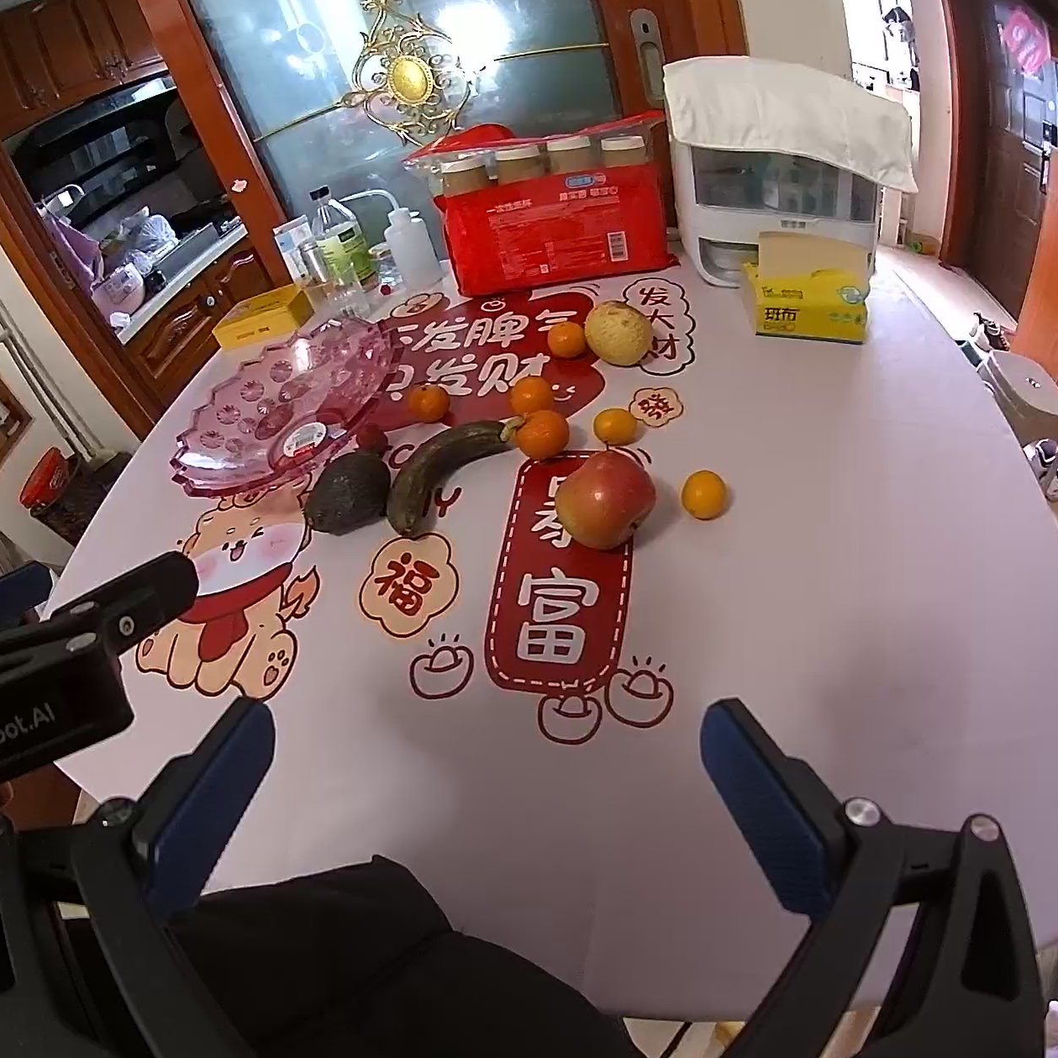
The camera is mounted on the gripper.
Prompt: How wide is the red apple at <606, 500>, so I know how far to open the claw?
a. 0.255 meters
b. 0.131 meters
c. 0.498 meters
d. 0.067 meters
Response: d.

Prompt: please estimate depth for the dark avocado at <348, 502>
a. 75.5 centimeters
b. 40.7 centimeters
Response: b.

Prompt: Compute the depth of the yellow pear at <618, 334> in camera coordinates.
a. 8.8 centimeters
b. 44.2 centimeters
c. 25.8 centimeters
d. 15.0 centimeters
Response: b.

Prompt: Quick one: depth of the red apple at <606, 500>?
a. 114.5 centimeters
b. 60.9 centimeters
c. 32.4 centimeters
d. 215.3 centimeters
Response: c.

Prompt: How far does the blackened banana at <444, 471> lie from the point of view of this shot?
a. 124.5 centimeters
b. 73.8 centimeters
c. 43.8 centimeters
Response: c.

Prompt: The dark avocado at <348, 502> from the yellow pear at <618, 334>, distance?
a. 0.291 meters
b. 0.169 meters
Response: a.

